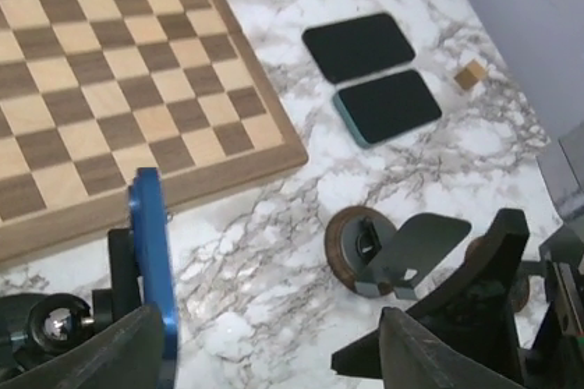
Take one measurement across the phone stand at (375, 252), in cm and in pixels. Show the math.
Actual size ≈ 10.5 cm
Endpoints: (325, 248), (440, 259)
Size in the image = √((440 - 325)² + (259 - 248)²) = 116 px
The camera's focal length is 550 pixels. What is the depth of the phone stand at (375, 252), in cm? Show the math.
Depth = focal length · actual size / size in the image = 550 · 10.5 / 116 = 49.8 cm
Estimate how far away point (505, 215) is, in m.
0.238
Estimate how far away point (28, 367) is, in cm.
21.7
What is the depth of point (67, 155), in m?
0.406
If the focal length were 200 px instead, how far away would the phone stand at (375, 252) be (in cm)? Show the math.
Depth = focal length · actual size / size in the image = 200 · 10.5 / 116 = 18.1 cm
